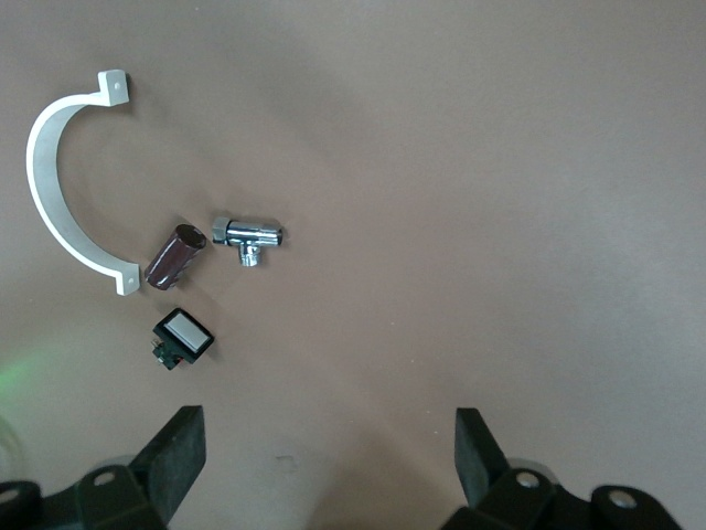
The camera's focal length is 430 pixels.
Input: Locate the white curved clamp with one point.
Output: (54, 188)
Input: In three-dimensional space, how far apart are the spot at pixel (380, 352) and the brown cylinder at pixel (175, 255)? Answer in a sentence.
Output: That's roughly 20 cm.
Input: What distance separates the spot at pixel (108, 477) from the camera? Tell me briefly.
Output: Around 10 cm.
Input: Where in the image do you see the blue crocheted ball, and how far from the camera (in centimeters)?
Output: I don't see the blue crocheted ball anywhere in the frame.
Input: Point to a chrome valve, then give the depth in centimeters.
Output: (248, 235), 36 cm
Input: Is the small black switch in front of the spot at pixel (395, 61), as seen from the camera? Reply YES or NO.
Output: NO
